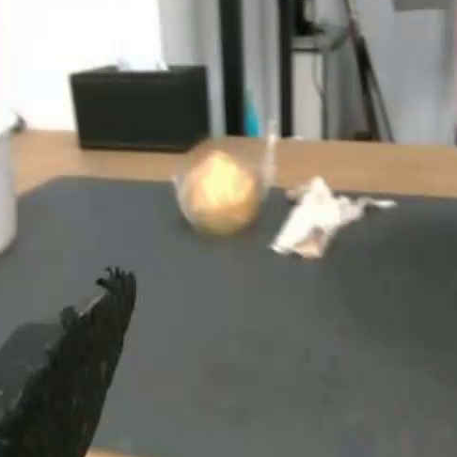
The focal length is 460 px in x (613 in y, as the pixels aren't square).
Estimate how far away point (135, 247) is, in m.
0.469
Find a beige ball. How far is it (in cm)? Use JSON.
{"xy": [221, 195], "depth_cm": 47.1}
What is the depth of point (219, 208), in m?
0.470
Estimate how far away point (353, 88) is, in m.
2.892
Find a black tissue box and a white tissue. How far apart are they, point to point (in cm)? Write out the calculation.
Black tissue box: pixel (127, 110), depth ≈ 76.4 cm
White tissue: pixel (322, 213), depth ≈ 47.6 cm
Gap across the image ≈ 34.7 cm
Depth gap = 76.4 − 47.6 = 28.8 cm
Total distance = √(gap across the image² + depth gap²) = √(34.7² + 28.8²) = 45.1 cm
